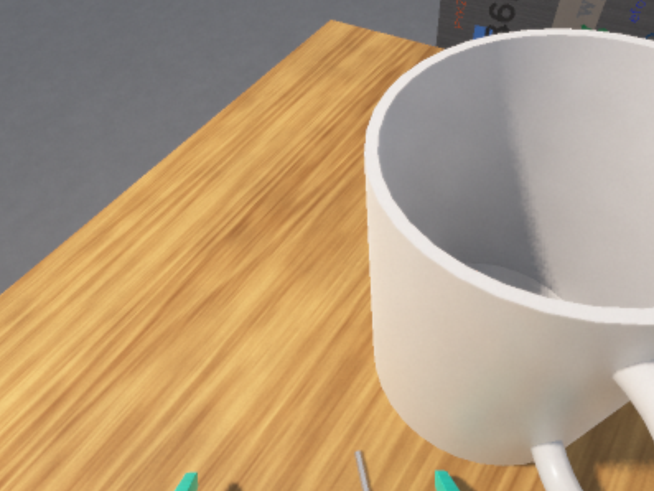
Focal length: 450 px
Operator: Depth of the mug at pixel x=565, y=218 from the viewer?
Robot: 6.8 in.
Operator: How far is the surface at x=521, y=267 from where the picture was taken?
Robot: 8.2 in.
Operator: How far apart are the surface at x=251, y=127 and the mug at pixel x=565, y=218 in real space, point to point?
Robot: 7.9 in.
Operator: need distance the surface at x=631, y=303 to the surface at x=298, y=2
Robot: 84.4 in.
Operator: Can you tell how far the surface at x=631, y=303 is from the camera?
Robot: 6.2 in.
Operator: Tell me if the surface at x=298, y=2 is nearer to the camera than 39 in.
Robot: No.
Operator: Could you estimate how far the surface at x=91, y=144 is from the camera?
Robot: 61.5 in.
